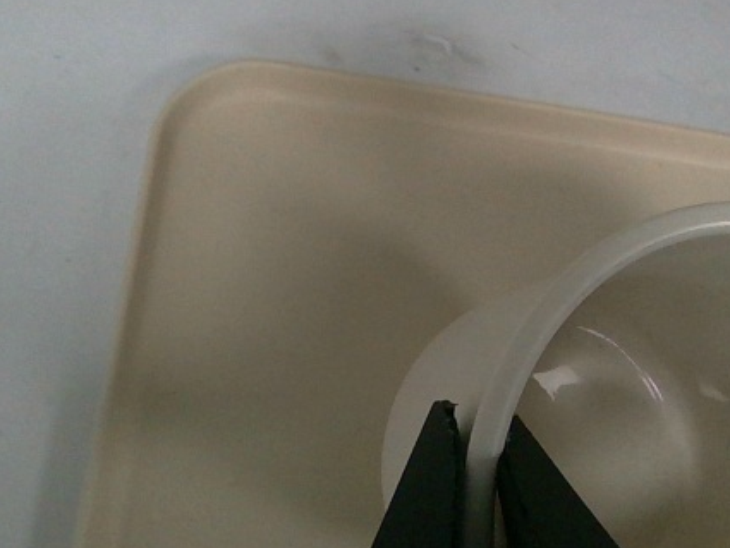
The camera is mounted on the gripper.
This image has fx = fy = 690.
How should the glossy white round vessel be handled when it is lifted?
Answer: Grip the rim securely and keep it level.
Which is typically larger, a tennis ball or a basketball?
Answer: A basketball is typically larger than a tennis ball.
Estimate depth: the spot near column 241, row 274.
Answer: I'd say 212 mm.
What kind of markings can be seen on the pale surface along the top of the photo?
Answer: Faint dark smudges and scuffs.
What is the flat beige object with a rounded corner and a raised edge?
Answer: It is a tray.
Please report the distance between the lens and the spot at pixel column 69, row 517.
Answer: Roughly 182 mm.
